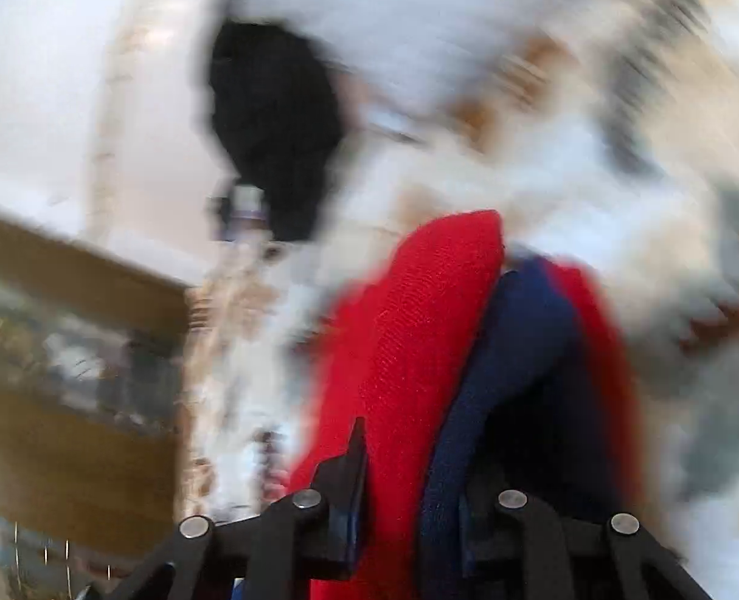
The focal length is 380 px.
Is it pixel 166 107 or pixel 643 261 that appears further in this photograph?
pixel 166 107

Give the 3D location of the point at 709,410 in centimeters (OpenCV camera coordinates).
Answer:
(13.5, 4.2, 9.8)

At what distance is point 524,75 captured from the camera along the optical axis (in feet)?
0.790

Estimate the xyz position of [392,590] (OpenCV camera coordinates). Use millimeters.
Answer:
(4, 74, 74)

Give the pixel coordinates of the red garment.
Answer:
[415, 324]

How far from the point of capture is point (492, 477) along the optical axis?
80mm

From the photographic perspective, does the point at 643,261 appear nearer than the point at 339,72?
Yes

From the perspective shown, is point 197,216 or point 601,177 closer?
point 601,177

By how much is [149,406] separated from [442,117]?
1235 millimetres

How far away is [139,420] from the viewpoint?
103.2cm

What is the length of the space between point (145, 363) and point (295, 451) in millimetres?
1056

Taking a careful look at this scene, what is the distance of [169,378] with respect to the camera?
1.159 metres

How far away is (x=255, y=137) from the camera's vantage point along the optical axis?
494mm

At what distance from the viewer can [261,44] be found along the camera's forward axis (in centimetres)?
51.5

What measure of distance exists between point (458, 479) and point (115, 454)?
1276 millimetres

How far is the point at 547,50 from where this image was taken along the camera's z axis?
0.220 meters

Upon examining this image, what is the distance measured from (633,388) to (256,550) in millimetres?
158

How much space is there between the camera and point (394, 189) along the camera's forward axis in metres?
0.363
